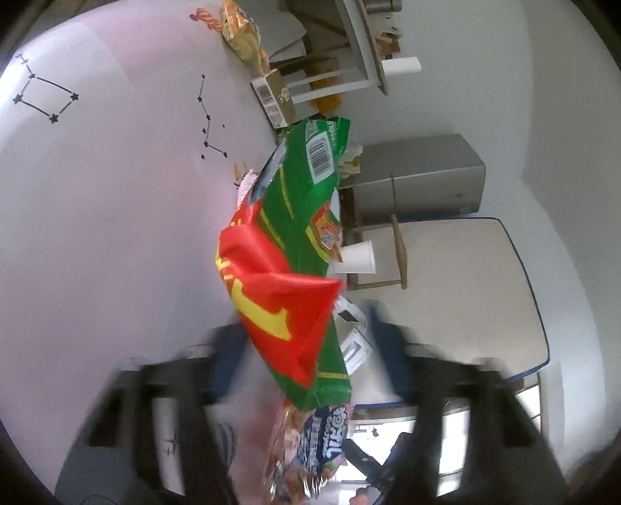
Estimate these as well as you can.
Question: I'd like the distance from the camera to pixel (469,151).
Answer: Roughly 5.8 ft.

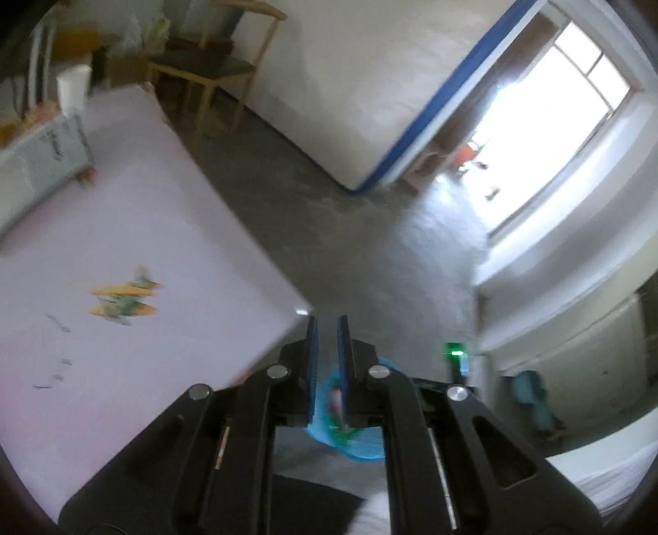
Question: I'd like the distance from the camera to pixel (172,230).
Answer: Roughly 0.7 ft.

